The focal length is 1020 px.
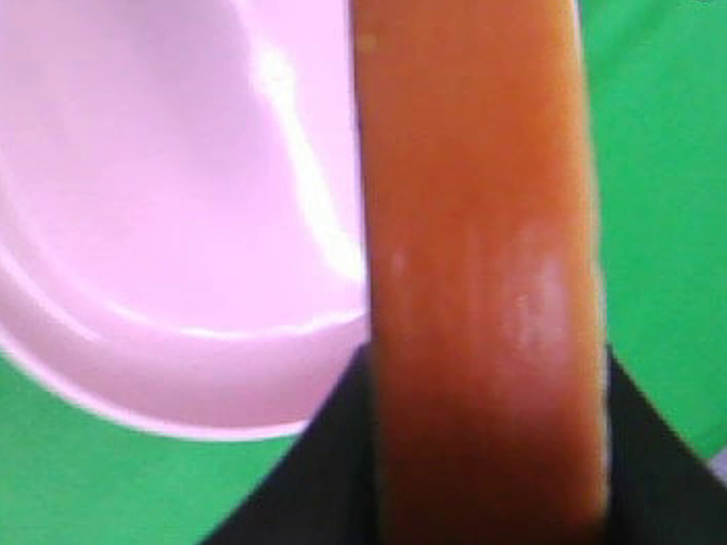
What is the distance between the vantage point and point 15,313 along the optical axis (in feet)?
0.881

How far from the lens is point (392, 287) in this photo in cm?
7.8

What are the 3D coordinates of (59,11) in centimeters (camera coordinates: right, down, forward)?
(-8.1, -7.0, 27.7)

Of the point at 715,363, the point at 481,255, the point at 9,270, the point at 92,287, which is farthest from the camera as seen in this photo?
the point at 715,363

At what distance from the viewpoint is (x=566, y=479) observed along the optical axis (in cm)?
8.0

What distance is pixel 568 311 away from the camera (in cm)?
7.8

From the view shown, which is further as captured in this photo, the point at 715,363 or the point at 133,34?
the point at 715,363

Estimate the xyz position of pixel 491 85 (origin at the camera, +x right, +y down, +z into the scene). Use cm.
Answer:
(1.0, -1.4, 7.7)

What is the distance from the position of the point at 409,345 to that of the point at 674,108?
368mm

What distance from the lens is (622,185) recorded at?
407 mm

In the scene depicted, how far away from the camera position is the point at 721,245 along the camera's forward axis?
44.7 centimetres

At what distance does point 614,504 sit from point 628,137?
337mm

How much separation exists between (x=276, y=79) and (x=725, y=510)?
0.826 feet

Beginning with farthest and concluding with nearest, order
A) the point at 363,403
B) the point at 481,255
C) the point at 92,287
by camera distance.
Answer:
1. the point at 92,287
2. the point at 363,403
3. the point at 481,255

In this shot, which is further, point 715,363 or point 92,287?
point 715,363

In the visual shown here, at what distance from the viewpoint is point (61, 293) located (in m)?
0.285

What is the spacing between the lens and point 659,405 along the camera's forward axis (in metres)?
0.441

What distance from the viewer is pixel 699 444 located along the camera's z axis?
18.15 inches

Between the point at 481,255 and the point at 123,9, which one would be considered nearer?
the point at 481,255

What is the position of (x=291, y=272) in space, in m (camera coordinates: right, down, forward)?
(-0.023, 0.000, 0.328)

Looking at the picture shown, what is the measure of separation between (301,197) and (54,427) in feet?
0.311

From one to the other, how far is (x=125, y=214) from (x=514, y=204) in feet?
0.766
